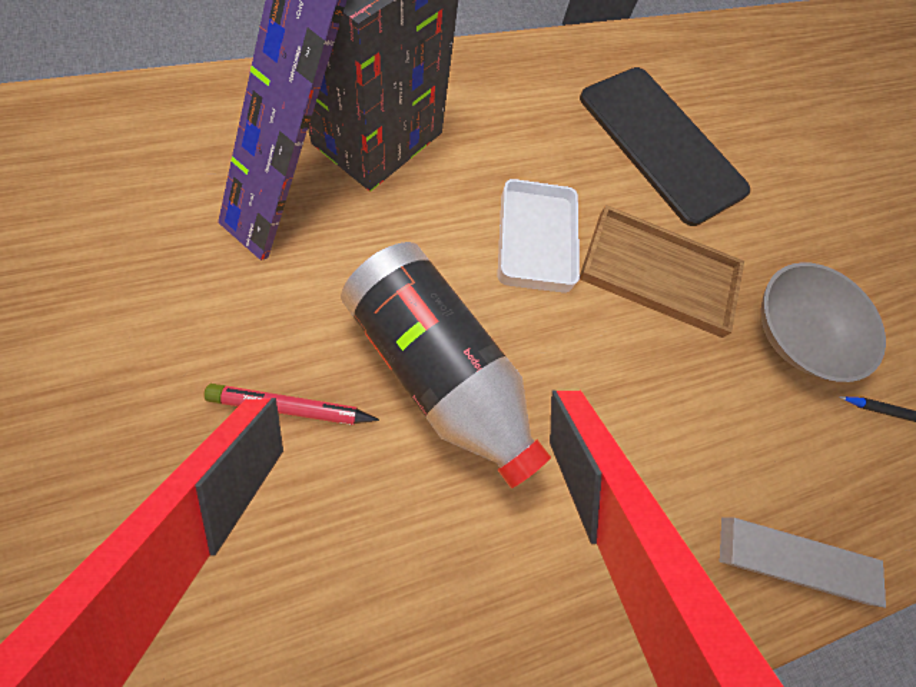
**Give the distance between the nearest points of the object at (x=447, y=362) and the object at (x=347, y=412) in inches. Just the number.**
1.0

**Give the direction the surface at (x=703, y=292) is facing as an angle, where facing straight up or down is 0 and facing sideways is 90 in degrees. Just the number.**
0

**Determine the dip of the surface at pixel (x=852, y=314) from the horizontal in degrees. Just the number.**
55

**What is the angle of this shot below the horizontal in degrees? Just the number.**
68

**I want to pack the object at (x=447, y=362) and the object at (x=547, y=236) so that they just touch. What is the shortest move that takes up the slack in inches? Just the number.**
2.0

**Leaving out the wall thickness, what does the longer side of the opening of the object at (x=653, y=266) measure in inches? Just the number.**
4.4

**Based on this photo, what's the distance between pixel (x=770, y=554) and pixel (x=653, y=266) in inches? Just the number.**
8.3

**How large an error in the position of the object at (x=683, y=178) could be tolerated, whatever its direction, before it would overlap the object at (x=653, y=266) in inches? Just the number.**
0.8

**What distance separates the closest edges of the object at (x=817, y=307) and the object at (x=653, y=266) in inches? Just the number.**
0.6

